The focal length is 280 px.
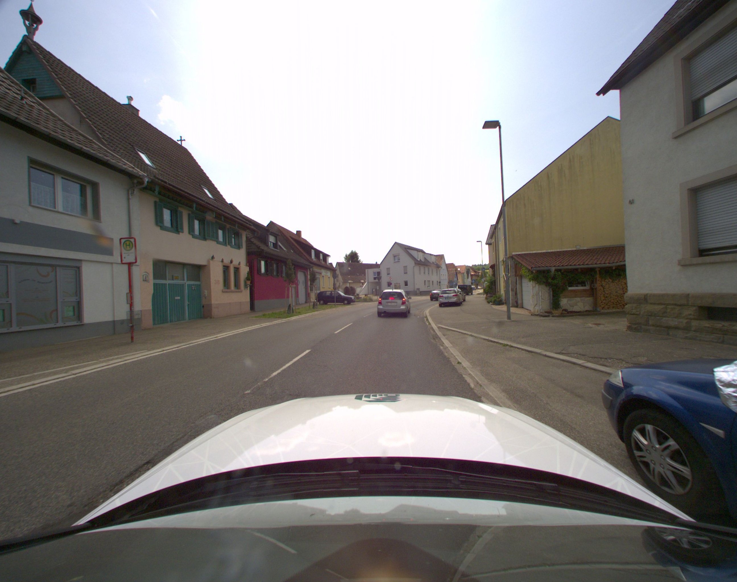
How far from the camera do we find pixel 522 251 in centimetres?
1750

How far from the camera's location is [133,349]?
7323 mm

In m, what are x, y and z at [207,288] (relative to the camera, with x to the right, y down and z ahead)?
(-9.22, -0.06, 15.34)

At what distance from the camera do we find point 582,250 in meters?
15.5

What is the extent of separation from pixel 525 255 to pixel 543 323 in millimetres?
8123

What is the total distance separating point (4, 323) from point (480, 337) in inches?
511

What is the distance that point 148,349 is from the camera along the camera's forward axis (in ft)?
23.9

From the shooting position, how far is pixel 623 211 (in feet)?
25.2

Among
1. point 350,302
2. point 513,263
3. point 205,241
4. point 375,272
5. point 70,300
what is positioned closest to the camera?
point 70,300

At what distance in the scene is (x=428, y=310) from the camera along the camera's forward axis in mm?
19154

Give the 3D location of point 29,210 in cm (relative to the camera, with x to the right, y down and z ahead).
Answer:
(-962, -219, 772)

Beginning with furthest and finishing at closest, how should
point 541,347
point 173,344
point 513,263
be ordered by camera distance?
point 513,263
point 173,344
point 541,347

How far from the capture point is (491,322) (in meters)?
10.8

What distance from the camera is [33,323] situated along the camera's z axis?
7.78 metres

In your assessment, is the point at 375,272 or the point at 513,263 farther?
the point at 375,272

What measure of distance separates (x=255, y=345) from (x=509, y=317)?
9623 millimetres

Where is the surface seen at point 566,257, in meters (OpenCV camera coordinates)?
(9.90, -1.64, 14.12)

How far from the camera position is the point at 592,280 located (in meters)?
12.2

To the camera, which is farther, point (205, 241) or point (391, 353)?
point (205, 241)

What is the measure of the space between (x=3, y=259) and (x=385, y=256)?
55.1 metres

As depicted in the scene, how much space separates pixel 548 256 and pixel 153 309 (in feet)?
64.4

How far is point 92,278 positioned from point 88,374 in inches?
238

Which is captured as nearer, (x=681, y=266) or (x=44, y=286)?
(x=681, y=266)
